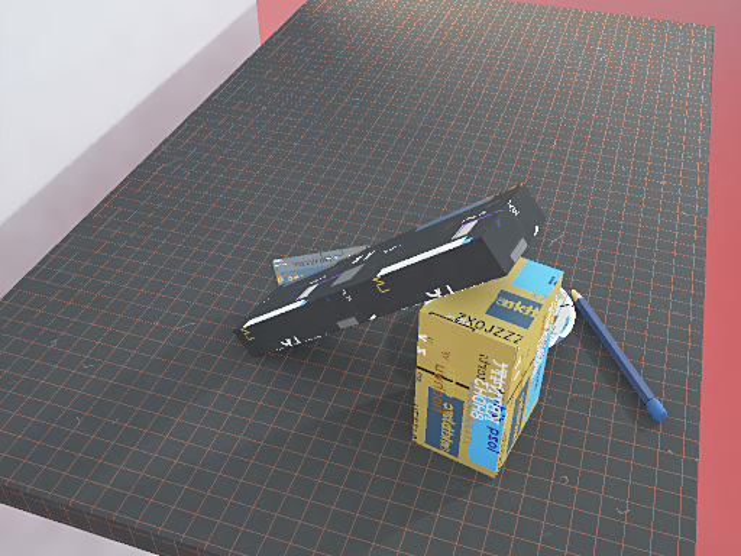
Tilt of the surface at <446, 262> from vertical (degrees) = 0
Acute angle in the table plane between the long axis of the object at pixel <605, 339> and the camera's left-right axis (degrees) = 75
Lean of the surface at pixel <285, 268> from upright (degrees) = 90
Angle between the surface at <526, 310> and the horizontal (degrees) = 0
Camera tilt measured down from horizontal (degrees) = 40
